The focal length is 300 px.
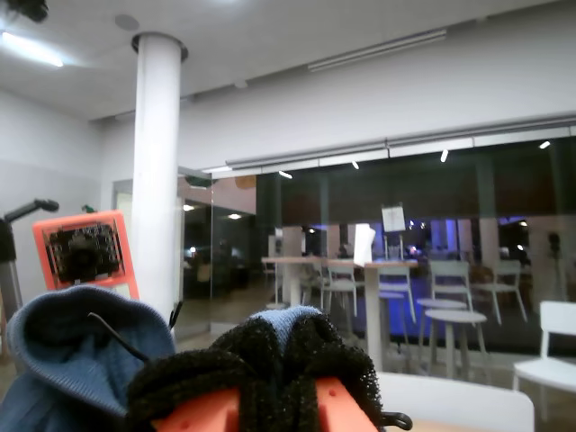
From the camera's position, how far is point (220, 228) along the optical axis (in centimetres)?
386.5

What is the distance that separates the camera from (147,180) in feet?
7.888

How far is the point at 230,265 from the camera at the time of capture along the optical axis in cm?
381.3

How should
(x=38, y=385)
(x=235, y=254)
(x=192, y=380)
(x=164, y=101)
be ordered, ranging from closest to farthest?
(x=192, y=380) → (x=38, y=385) → (x=164, y=101) → (x=235, y=254)

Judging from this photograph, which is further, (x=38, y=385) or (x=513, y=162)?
(x=513, y=162)

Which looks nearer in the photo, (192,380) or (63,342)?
(192,380)

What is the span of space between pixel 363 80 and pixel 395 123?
529 mm

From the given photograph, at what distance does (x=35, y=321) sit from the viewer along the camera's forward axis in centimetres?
11.4

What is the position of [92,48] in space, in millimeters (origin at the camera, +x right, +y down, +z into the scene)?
(-1431, -1402, 2561)

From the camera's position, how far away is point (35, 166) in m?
3.398

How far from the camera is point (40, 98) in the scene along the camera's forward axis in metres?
3.348

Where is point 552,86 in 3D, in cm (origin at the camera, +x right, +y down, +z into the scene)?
(233.8, -104.0, 241.0)

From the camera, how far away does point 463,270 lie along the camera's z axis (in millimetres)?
2993

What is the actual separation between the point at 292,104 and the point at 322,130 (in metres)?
0.441

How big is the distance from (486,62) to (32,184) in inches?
181.09

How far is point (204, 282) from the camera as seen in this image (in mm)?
3874

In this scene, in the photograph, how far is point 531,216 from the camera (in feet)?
9.179

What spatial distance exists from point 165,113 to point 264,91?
1281 mm

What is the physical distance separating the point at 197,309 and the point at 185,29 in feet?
9.889

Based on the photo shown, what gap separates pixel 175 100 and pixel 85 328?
2713mm

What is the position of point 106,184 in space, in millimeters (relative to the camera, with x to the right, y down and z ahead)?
(-2061, -402, 4040)

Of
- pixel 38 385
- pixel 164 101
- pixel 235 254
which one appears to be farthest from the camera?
pixel 235 254

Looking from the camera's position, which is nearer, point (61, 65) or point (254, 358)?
point (254, 358)
